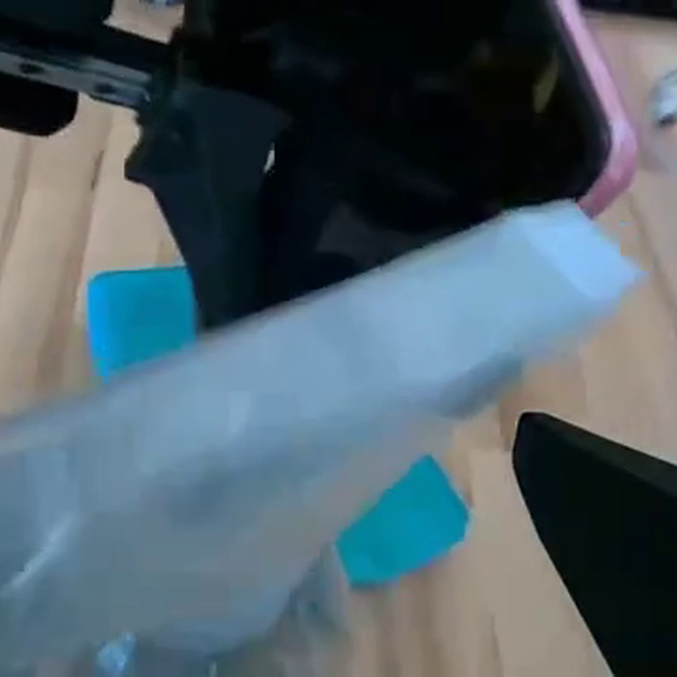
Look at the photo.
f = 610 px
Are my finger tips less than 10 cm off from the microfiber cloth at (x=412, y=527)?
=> No
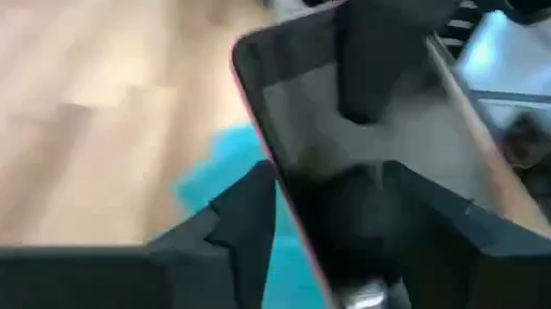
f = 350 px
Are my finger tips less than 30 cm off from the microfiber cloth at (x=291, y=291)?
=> Yes
